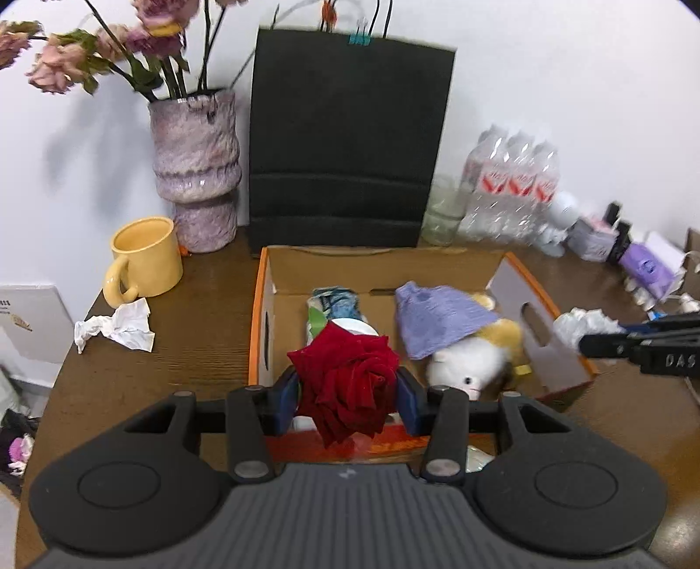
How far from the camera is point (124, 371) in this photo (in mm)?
299

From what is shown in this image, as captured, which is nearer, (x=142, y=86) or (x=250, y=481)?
(x=250, y=481)

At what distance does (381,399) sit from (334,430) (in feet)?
0.09

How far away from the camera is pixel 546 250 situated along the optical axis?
24.25 inches

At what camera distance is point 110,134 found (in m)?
0.42

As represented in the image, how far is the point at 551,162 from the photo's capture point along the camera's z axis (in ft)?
1.69

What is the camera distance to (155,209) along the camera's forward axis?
53.0cm

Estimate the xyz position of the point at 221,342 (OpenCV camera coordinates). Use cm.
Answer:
(-14.7, 5.6, 35.3)

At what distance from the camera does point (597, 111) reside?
469 mm

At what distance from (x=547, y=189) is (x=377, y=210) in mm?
362

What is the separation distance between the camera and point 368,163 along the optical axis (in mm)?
423

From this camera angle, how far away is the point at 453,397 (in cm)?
9.6

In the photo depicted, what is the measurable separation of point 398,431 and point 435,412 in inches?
5.65

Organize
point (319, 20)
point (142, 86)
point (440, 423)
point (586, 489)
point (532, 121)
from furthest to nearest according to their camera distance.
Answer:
1. point (532, 121)
2. point (319, 20)
3. point (142, 86)
4. point (440, 423)
5. point (586, 489)

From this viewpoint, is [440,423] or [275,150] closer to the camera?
[440,423]

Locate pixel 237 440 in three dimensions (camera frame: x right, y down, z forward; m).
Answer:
(-0.027, 0.035, 0.070)

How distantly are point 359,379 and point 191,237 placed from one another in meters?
0.43

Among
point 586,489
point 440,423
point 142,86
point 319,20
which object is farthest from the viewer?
point 319,20

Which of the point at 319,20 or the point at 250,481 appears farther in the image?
the point at 319,20

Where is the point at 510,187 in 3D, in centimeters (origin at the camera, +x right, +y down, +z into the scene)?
(29.9, -19.4, 52.9)

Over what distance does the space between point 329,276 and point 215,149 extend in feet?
0.77

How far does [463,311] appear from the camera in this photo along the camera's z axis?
33.2cm

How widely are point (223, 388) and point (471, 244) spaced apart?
499 mm
